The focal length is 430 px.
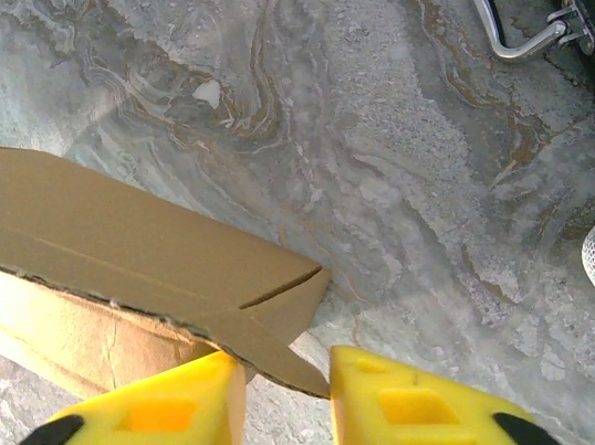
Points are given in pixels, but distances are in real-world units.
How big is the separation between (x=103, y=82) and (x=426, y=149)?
0.232 metres

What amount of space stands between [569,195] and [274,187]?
0.540 ft

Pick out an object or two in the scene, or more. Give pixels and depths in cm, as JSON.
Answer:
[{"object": "metal handle", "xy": [498, 30], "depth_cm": 25.2}]

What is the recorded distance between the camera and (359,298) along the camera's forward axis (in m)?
0.246

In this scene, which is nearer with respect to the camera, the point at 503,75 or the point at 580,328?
the point at 580,328

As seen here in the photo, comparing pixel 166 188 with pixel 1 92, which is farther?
pixel 1 92

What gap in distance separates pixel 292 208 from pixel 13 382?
0.211 metres

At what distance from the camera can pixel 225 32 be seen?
0.296 meters

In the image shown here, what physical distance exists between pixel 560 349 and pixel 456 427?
0.199 meters

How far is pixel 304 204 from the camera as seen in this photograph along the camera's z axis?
26.2 cm

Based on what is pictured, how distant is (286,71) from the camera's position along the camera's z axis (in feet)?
0.924

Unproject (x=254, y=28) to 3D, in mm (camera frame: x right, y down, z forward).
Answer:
(-30, -135, 292)

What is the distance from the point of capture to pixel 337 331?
0.245m

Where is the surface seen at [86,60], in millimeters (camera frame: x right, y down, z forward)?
(-158, -122, 313)

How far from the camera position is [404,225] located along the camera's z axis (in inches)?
9.81

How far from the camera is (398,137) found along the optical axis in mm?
260

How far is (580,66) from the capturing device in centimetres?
24.8
